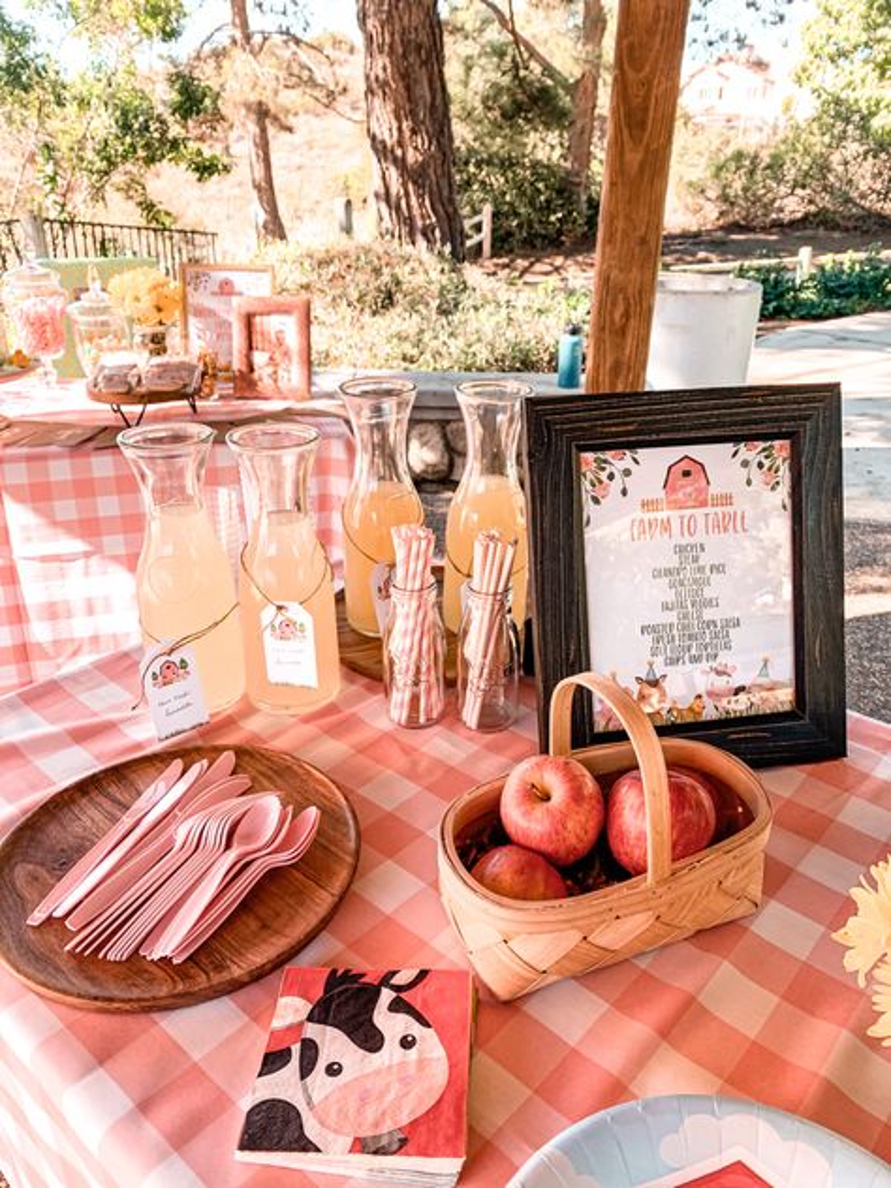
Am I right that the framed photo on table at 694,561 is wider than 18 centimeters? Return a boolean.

true

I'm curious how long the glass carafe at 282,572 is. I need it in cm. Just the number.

26.6

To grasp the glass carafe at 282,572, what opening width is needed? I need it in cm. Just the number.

8.0

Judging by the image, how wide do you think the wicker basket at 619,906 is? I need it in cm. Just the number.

22.5

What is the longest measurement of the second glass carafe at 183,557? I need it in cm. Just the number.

26.7

